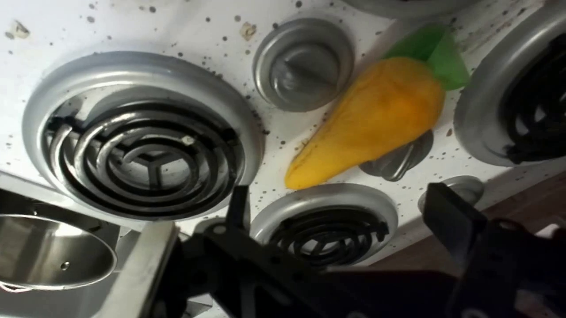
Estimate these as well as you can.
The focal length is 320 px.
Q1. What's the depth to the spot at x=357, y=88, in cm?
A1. 16.3 cm

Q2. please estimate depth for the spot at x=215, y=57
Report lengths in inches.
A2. 6.5 in

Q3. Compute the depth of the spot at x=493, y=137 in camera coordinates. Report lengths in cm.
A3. 22.0 cm

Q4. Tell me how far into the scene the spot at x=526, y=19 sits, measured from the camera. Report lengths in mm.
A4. 167 mm

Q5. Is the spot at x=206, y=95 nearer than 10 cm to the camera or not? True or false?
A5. false

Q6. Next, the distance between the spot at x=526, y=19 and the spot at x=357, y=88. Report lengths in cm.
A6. 9.5 cm

